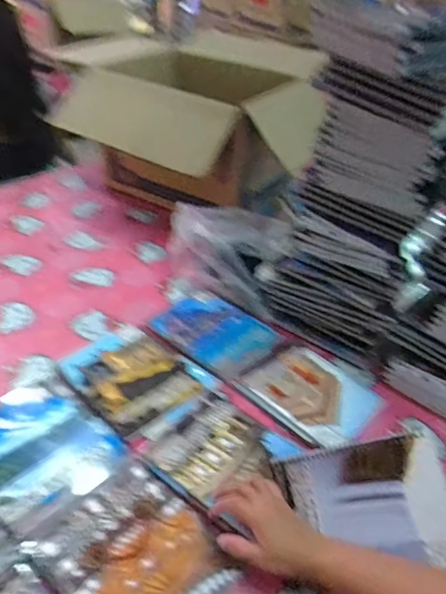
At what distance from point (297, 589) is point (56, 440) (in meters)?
0.360

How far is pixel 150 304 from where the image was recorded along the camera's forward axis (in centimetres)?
88.8

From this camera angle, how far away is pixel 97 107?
1124 mm

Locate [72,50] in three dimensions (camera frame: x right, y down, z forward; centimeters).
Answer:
(-64.6, -106.4, 206.7)

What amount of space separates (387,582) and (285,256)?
0.544 m

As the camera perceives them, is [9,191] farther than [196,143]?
Yes

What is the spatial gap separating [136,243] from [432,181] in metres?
0.640

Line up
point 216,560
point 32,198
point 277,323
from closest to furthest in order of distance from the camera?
point 216,560 < point 277,323 < point 32,198

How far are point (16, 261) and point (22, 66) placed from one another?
108.7cm

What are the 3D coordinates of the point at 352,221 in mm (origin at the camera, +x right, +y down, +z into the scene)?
(200, -116, 714)

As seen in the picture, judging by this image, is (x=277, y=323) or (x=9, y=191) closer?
(x=277, y=323)

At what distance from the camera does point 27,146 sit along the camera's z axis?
1.867 metres

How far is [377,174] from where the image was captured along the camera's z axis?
25.26 inches

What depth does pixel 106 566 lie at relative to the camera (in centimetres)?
51.4

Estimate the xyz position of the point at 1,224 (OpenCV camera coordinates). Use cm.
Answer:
(-50.1, -16.4, 108.7)

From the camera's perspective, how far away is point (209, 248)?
0.889 metres

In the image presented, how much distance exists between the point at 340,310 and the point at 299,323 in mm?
83

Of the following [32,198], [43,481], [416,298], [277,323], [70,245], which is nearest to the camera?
[43,481]

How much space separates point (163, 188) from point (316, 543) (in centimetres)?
94.7

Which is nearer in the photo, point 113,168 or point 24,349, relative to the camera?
point 24,349

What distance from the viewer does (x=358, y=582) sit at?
45.5 centimetres

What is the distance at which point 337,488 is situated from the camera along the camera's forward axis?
0.545m

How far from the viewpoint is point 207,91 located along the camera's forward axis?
133.5 centimetres
